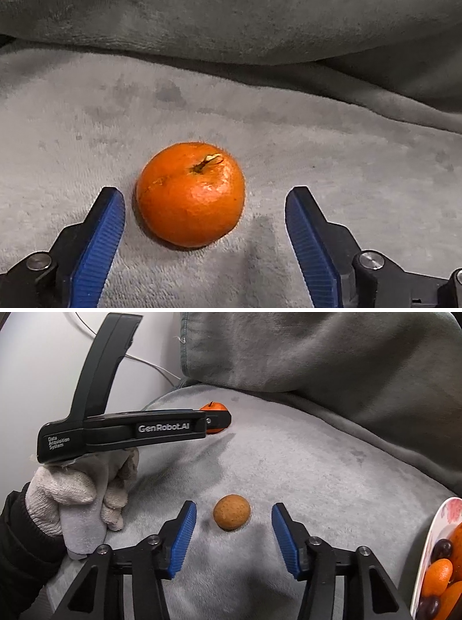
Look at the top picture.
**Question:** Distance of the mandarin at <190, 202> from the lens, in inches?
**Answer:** 4.4 inches.

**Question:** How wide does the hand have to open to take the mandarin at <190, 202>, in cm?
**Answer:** 4.1 centimeters.

